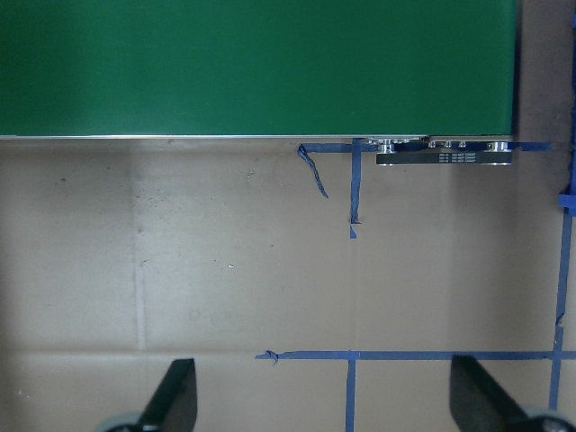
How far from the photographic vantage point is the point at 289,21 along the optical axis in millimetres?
384

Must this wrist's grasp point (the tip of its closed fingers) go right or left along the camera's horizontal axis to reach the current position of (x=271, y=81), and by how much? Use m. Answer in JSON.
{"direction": "left", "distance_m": 0.029}

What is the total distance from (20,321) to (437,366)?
1.624ft

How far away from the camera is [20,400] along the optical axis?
50.4 cm

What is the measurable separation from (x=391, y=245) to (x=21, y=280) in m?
0.431

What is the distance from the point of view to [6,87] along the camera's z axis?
15.53 inches

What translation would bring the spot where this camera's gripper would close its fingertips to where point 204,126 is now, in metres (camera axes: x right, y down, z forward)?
(-0.092, -0.142, 0.235)

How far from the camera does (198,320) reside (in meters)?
0.489

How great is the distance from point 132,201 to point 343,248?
0.245m

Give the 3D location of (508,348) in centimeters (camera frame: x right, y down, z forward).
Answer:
(25.5, 15.5, 48.7)

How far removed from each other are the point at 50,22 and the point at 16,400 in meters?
0.435

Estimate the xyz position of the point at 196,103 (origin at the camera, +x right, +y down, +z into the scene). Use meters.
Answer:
(-0.088, -0.106, 0.393)

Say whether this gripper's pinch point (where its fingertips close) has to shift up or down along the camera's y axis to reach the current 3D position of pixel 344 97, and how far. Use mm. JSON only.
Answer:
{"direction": "up", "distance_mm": 168}

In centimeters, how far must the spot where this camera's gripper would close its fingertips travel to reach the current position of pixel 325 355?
34.9

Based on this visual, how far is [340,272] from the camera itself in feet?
1.576

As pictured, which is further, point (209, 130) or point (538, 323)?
point (538, 323)

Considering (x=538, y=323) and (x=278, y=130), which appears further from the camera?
(x=538, y=323)

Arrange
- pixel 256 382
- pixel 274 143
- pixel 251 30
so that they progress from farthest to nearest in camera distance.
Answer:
pixel 256 382 > pixel 274 143 > pixel 251 30

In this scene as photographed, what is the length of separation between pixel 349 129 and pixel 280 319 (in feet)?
0.763

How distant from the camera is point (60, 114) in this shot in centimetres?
39.6

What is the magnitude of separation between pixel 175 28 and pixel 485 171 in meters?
0.355

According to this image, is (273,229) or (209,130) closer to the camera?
(209,130)

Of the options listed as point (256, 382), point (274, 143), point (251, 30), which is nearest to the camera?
point (251, 30)

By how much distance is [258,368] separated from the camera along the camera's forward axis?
1.623 ft

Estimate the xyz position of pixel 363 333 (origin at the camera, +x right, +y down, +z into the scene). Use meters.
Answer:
(0.085, 0.137, 0.488)

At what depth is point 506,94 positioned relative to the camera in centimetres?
38.8

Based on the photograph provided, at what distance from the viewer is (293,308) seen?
1.594 feet
